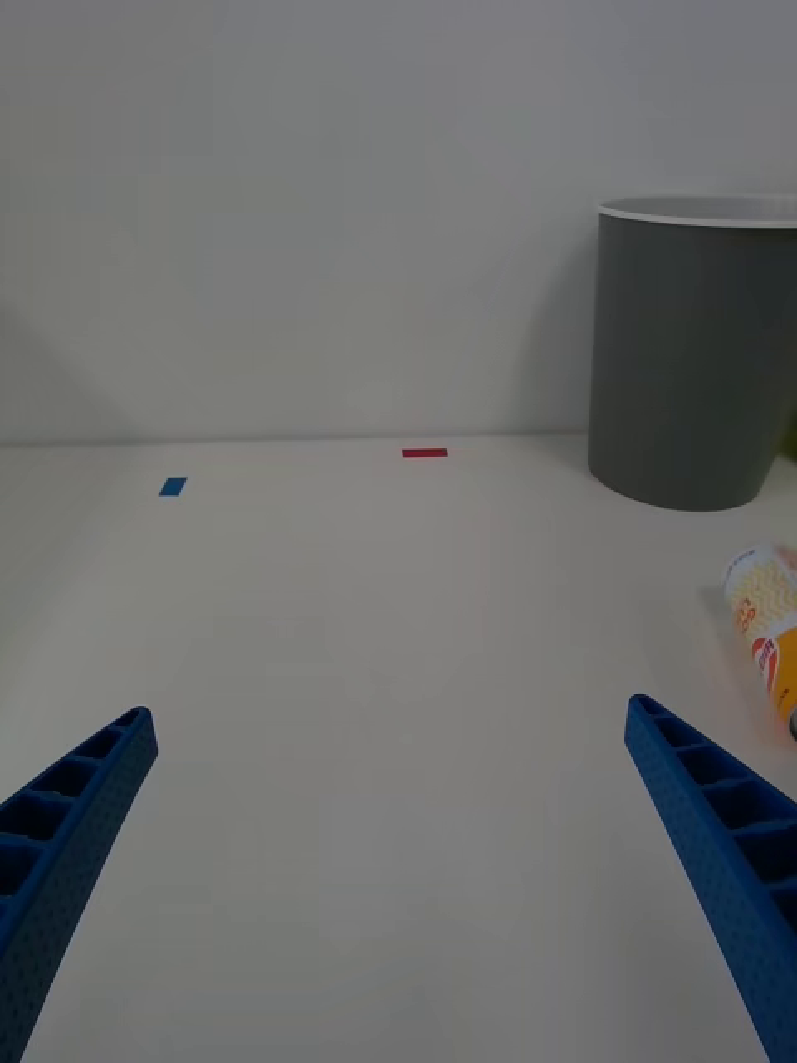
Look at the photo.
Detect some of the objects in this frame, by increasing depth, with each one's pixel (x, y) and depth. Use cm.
1. gray trash bin: [694, 384], 49.6 cm
2. blue tape piece: [173, 485], 61.3 cm
3. red tape piece: [440, 452], 66.6 cm

